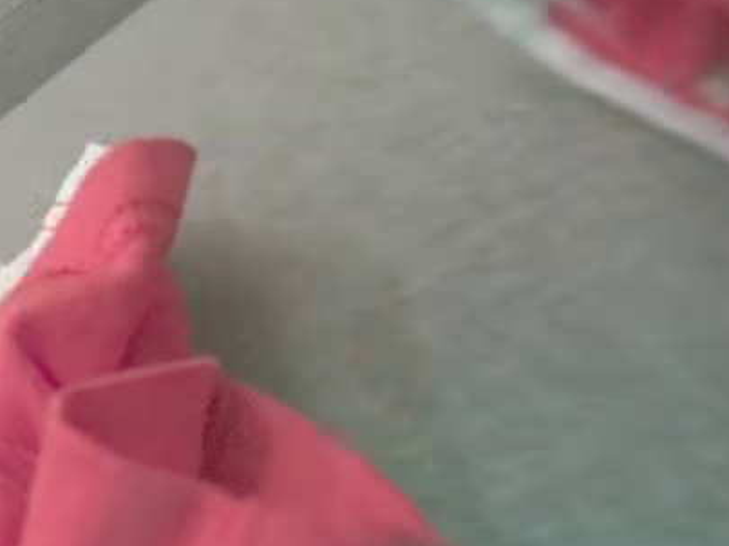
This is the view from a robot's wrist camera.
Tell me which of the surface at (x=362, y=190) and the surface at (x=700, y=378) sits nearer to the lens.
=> surface at (x=700, y=378)
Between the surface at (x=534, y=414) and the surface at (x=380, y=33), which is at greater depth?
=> surface at (x=380, y=33)
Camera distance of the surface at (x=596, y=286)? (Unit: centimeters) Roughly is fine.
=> 14
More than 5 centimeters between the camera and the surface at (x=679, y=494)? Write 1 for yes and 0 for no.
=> 1
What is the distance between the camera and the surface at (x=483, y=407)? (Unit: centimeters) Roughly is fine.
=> 13
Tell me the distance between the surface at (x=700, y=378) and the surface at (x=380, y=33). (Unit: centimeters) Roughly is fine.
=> 10
